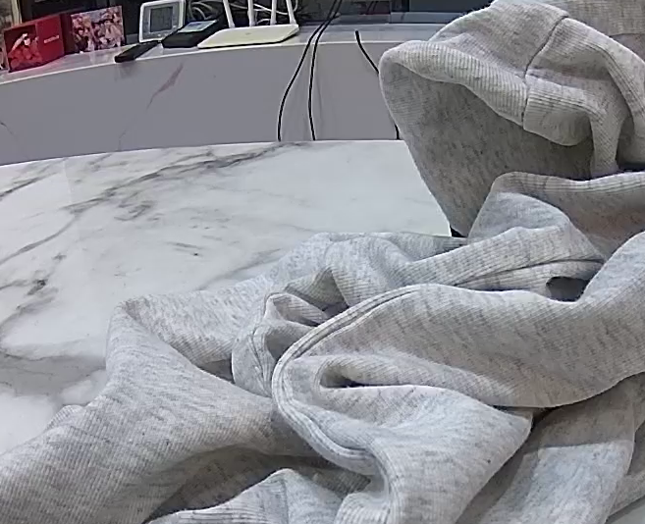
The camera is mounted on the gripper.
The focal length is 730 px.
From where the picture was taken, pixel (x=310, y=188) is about 15 in away.
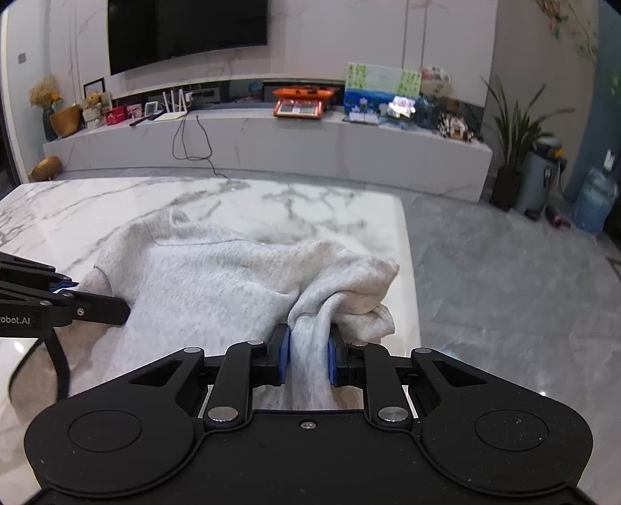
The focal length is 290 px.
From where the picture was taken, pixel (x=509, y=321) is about 29 in away.
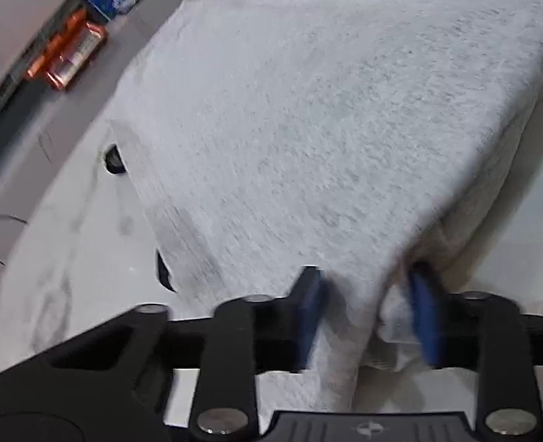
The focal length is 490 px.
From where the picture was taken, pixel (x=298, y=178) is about 8 in away.
